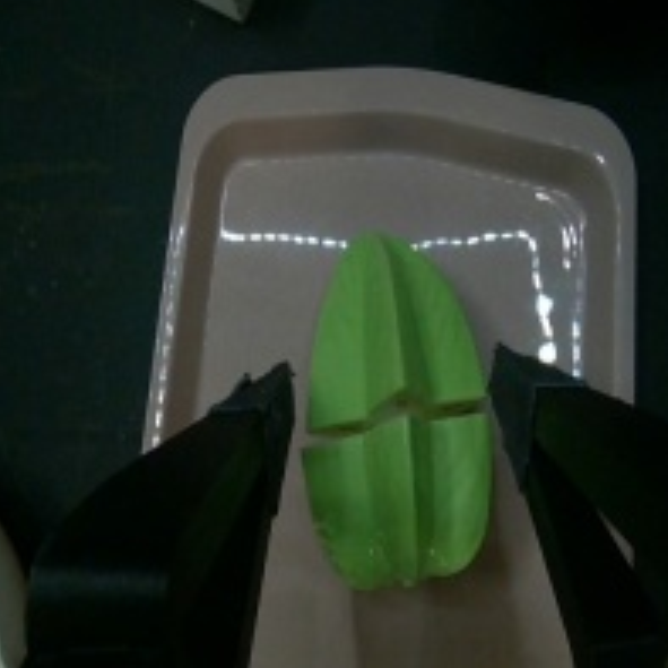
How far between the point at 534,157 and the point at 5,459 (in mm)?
196

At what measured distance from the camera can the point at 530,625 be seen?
0.518 feet

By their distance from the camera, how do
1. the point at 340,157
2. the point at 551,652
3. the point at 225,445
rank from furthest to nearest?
the point at 340,157
the point at 551,652
the point at 225,445

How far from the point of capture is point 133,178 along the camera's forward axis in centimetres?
19.5

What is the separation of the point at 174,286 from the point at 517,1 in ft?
0.451

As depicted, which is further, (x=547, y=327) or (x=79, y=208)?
(x=79, y=208)

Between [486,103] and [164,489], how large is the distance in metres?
0.133

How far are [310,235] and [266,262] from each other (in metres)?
0.017

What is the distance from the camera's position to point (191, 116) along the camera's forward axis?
0.597ft

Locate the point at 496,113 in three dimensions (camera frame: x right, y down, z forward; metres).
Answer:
(0.052, -0.053, 0.167)

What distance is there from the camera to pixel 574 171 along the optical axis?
166 mm

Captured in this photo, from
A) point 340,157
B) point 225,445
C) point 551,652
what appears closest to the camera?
point 225,445

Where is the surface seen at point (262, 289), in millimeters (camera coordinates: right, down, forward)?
(-24, -11, 182)

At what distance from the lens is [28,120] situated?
8.07 inches

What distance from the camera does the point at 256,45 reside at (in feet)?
0.630

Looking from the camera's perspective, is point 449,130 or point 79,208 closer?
point 449,130

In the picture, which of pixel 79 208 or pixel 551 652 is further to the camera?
pixel 79 208

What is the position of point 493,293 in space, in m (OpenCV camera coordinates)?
(0.052, -0.010, 0.169)

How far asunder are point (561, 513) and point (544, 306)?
0.066 meters

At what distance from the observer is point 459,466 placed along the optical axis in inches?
5.13

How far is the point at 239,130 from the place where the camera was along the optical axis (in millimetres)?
181

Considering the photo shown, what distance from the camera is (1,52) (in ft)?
0.690

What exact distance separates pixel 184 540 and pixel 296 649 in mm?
105
